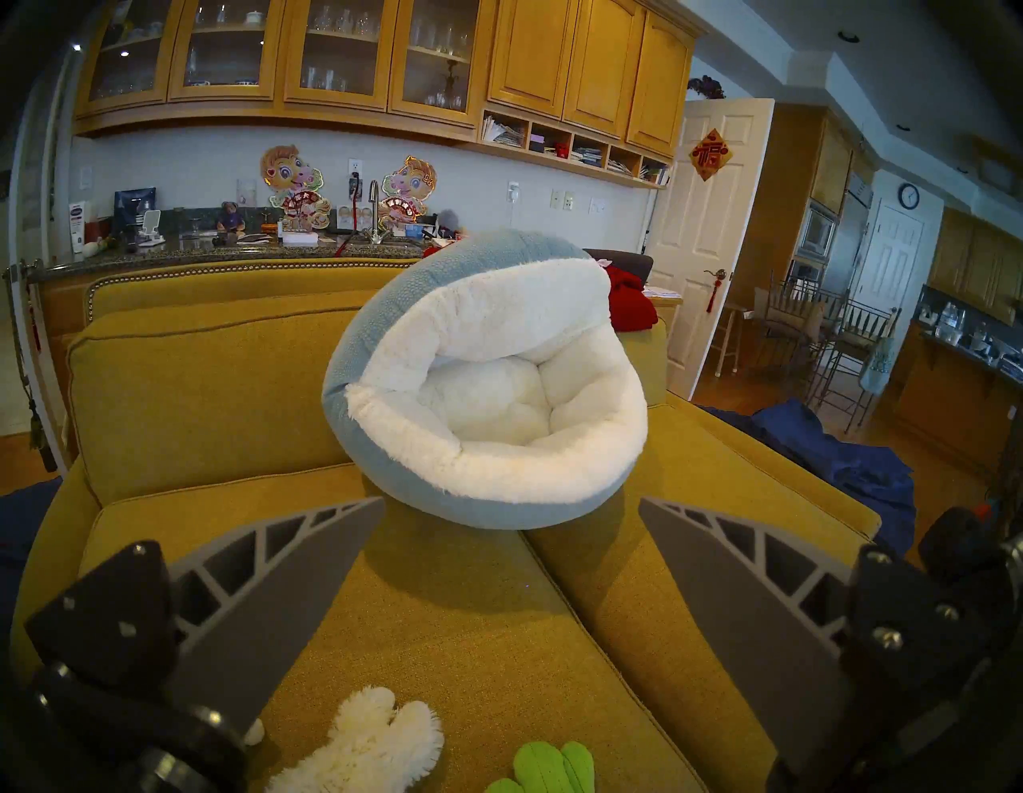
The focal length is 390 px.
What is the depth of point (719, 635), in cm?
8.0
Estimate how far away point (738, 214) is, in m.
2.24
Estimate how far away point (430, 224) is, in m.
1.96
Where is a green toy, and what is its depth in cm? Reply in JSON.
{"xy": [545, 769], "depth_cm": 25.1}
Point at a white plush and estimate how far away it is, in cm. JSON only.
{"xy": [502, 389], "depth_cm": 63.8}
